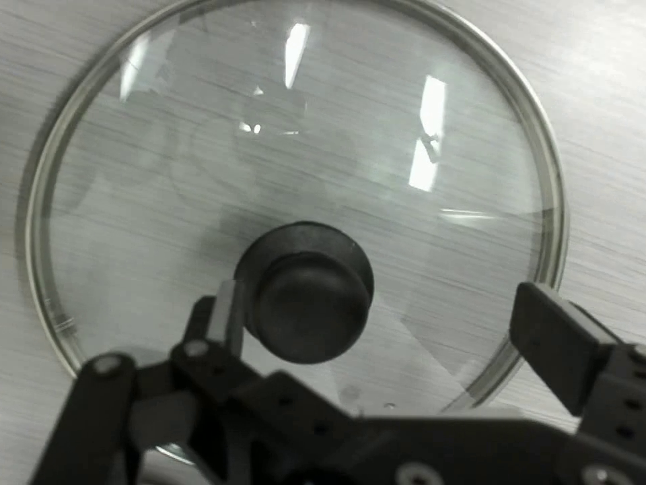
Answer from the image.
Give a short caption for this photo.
Gripper over a glass lid
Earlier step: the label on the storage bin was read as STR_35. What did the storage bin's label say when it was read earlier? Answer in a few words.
STR_35
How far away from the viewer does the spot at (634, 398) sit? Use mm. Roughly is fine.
98 millimetres.
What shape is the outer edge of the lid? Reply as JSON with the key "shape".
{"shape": "round"}
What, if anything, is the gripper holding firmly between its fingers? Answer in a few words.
Nothing, its fingers are open
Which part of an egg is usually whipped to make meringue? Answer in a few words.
The egg white
